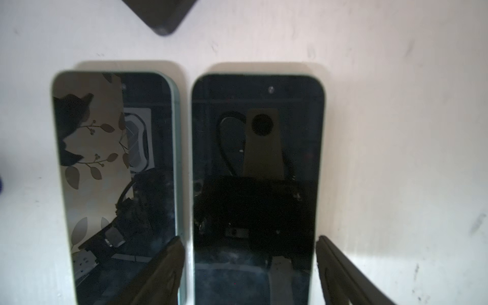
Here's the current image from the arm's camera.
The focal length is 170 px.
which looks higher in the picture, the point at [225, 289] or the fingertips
The fingertips
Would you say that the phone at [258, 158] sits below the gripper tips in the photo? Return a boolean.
False
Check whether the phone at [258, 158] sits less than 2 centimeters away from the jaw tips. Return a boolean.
False
